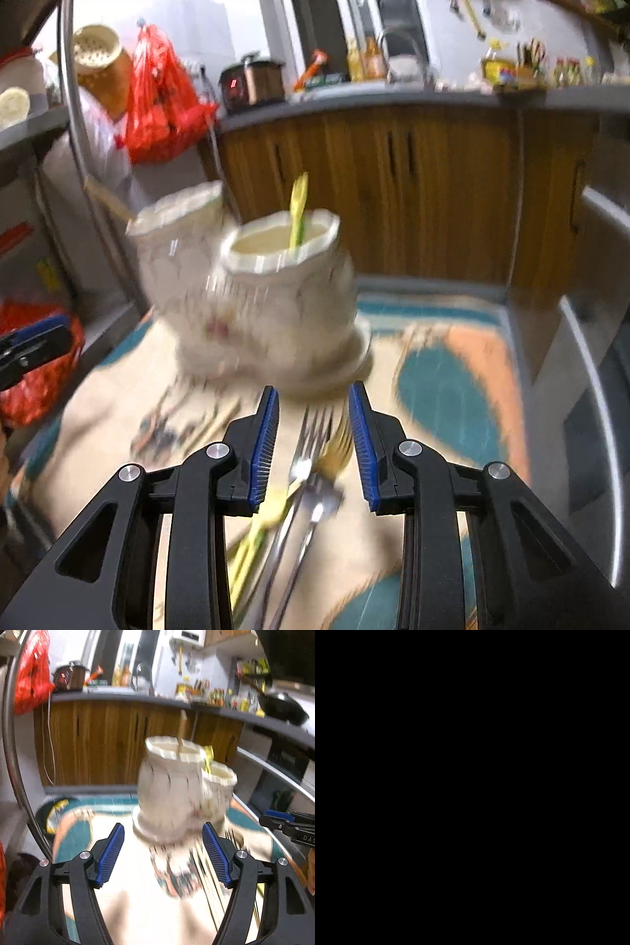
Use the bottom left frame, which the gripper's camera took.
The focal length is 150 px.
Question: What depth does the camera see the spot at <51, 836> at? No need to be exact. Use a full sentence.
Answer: The z-distance from the camera to the spot at <51, 836> is 43 centimeters.

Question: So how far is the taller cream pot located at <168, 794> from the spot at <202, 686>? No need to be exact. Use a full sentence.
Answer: The Euclidean distance from the taller cream pot located at <168, 794> to the spot at <202, 686> measures 151 centimeters.

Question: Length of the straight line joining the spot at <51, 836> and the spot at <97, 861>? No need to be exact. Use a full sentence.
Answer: The actual distance between the spot at <51, 836> and the spot at <97, 861> is close to 52 centimeters.

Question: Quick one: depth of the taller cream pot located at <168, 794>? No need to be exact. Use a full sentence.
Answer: The z-distance from the camera to the taller cream pot located at <168, 794> is 19 centimeters.

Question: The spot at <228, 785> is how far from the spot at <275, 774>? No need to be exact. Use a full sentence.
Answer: A straight line from the spot at <275, 774> to the spot at <228, 785> would be 38 centimeters long.

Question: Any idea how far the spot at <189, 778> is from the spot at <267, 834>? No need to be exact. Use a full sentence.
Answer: A string stretched from the spot at <189, 778> to the spot at <267, 834> would measure 28 centimeters.

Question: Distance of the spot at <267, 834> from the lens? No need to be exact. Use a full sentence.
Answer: The distance between the lens and the spot at <267, 834> is 28 centimeters.

